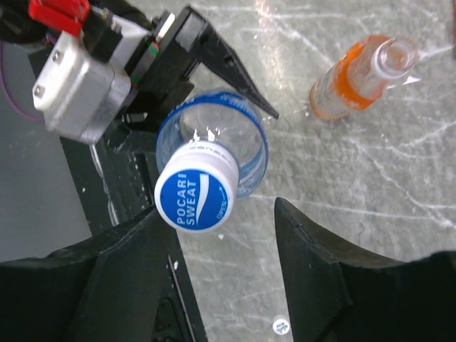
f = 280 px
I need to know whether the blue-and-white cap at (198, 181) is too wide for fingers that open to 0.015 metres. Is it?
yes
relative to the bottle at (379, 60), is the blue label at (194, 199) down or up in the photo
down
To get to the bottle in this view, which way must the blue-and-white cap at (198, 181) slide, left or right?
right
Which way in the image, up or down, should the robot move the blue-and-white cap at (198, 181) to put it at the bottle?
up
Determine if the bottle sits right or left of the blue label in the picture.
right
